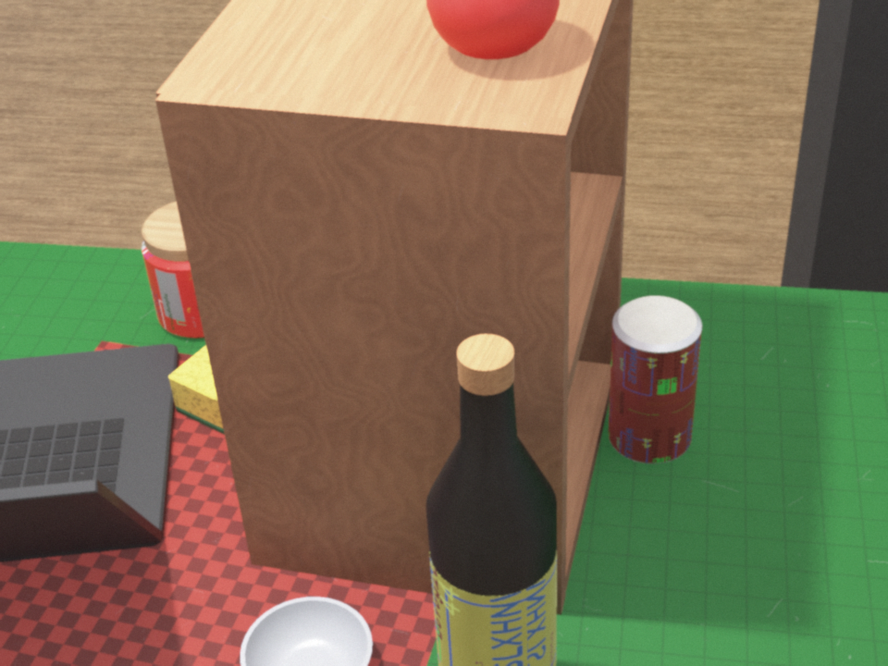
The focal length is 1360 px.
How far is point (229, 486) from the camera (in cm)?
106.8
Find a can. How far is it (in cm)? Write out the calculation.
Position in the image: (653, 378)
Endpoints: (649, 463), (658, 296)
Size in the image = √((658 - 649)² + (463 - 296)²) = 167 px
Actual size ≈ 13.3 cm
Distance = focal length × actual size / size in the image = 1360 × 13.3 / 167 = 108.3 cm
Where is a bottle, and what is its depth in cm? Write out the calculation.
Position in the image: (492, 527)
Endpoints: (426, 499), (556, 499)
Size in the image = 556 - 426 = 130 px
Actual size ≈ 7.4 cm
Distance = focal length × actual size / size in the image = 1360 × 7.4 / 130 = 77.4 cm
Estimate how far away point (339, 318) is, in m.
0.83
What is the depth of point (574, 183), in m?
1.01
